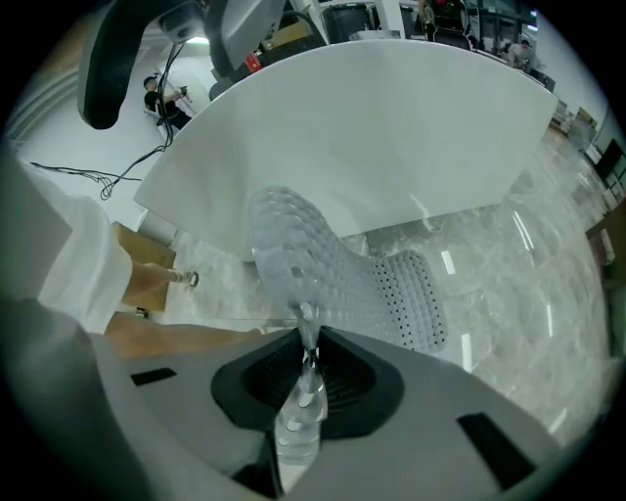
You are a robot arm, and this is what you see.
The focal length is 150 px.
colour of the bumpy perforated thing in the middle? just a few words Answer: light grey
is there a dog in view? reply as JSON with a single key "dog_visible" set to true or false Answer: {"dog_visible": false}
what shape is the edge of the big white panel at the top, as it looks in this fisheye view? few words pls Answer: curved, like an arc
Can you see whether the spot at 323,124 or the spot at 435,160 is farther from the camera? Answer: The spot at 435,160.
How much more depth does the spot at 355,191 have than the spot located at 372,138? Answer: Roughly 15.3cm.
